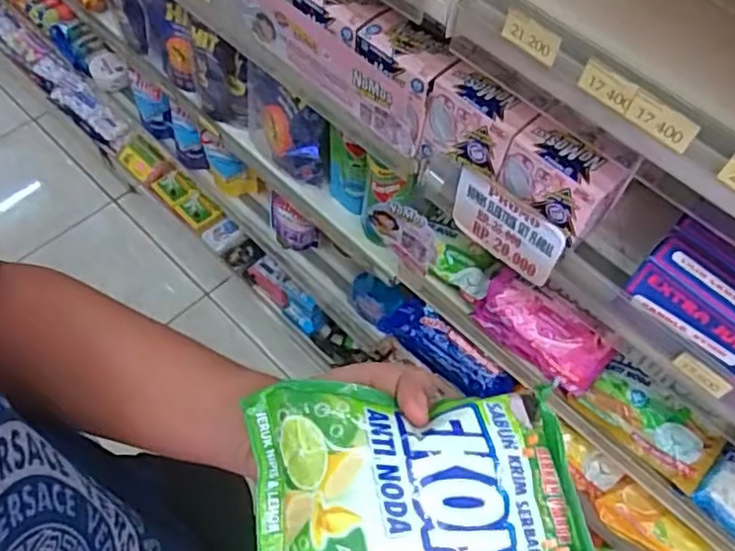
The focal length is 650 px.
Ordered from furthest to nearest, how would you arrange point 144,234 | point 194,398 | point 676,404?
point 144,234
point 676,404
point 194,398

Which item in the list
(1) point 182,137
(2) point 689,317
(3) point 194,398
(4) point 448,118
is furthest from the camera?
(1) point 182,137

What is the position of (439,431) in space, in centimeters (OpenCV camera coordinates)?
(3.3, 7.2, 29.9)

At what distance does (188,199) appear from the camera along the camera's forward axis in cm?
160.1

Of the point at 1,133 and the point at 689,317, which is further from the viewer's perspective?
the point at 1,133

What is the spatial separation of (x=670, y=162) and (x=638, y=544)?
0.620m

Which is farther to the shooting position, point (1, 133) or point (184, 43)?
point (1, 133)

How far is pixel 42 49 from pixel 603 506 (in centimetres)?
182.4

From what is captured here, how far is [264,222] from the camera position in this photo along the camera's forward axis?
1.344 metres

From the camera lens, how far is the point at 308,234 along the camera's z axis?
1234 millimetres

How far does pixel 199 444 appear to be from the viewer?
1.221 feet

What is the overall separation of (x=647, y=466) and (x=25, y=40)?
1.941m

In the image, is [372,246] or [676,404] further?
[372,246]

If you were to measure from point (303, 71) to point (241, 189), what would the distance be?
596 millimetres

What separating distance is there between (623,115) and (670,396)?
43.3cm

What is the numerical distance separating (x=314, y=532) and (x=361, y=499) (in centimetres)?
2.6

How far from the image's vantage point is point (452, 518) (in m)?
0.288

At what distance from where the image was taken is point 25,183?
204.0 cm

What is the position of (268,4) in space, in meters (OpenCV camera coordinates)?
(-0.116, -0.318, 0.761)

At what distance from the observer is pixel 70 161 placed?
1.978m

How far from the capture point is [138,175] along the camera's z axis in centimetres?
169.3

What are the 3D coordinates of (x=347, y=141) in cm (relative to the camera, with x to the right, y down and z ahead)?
(-2.8, -18.9, 91.9)

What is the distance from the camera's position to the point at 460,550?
28.6 cm
